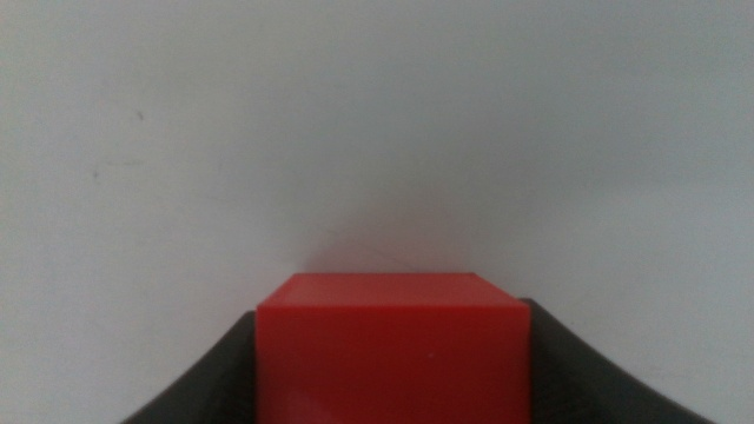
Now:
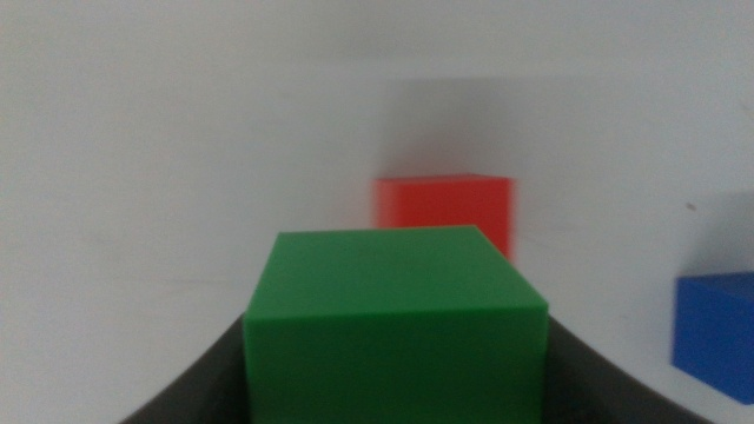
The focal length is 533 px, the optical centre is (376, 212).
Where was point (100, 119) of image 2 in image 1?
out of view
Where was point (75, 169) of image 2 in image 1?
out of view
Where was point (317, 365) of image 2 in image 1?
moved
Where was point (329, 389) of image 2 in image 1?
moved
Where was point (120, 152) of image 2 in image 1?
out of view
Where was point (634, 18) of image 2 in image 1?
out of view
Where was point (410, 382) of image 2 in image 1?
moved
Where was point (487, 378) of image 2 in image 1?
moved
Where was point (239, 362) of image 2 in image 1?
on the gripper
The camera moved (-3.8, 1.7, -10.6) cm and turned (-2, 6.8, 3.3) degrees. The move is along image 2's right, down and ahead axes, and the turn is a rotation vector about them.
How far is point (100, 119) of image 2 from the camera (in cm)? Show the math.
Same point in image 1: out of view, so can't triangulate
Depth by eye ≈ 21.3 cm
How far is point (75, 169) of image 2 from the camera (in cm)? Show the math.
Same point in image 1: out of view, so can't triangulate
Depth by eye ≈ 21.2 cm
